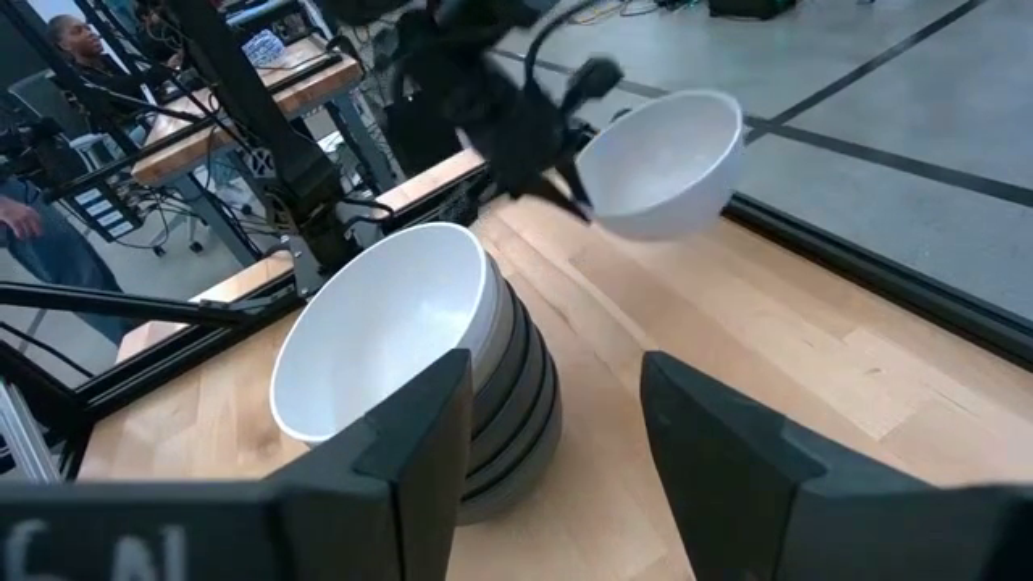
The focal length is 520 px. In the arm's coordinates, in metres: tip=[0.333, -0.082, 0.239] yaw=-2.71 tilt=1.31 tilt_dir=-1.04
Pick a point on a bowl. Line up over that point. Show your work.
Bowl: at (656, 154)
Spot straight below the gripper: below the image
Error right in the image ≈ 0.073 m
Error up in the image ≈ 0.376 m
Image right, in the arm's axes = (cos(yaw), sin(yaw)) = (cos(-2.71), sin(-2.71)) = (-0.908, -0.418)
Image up, in the arm's axes = (-sin(yaw), cos(yaw)) = (0.418, -0.908)
Move = error right × image right + error up × image up = 0.073 × (-0.908, -0.418) + 0.376 × (0.418, -0.908) = (0.091, -0.372) m
Goal = tip + move = (0.333, -0.082) + (0.091, -0.372) = (0.424, -0.454) m
Length of the move = √(0.091² + (-0.372)²) = 0.383 m
Lined up to begin with (within 0.02 m)? 0.383 ≥ 0.02, so no
